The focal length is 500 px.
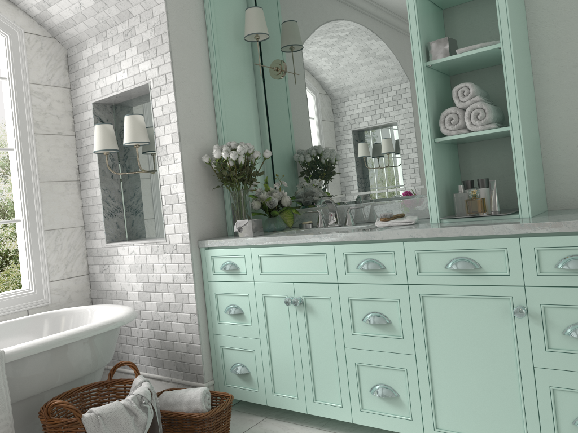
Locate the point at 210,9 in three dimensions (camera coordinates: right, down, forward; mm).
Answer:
(-560, -1322, 3559)

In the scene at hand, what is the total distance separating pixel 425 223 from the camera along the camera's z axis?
2740 millimetres

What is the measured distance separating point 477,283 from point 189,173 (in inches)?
76.1

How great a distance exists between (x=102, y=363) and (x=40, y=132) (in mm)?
1856

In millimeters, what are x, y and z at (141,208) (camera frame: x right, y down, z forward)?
(-1136, 99, 3851)

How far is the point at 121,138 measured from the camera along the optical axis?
3.95 metres

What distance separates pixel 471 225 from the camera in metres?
2.33

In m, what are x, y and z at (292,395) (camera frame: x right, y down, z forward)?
(0.02, 1.18, 2.95)

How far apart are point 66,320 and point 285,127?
2050 mm

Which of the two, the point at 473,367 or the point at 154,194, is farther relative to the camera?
the point at 154,194

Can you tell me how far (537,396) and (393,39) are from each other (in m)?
2.19

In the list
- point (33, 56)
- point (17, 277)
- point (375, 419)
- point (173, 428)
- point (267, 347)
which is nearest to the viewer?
point (375, 419)

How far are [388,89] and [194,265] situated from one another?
172cm

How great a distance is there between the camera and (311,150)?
3.63m

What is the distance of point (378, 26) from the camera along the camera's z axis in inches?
129

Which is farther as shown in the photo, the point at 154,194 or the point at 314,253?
the point at 154,194

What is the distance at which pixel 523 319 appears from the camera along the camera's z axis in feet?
7.11

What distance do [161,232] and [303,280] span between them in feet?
4.50

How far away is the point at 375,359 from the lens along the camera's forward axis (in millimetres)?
2604

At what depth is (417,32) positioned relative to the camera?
8.77ft

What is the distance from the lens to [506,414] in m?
2.24

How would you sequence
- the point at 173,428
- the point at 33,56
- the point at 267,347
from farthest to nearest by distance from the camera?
the point at 33,56 > the point at 267,347 > the point at 173,428

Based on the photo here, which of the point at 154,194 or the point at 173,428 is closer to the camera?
the point at 173,428
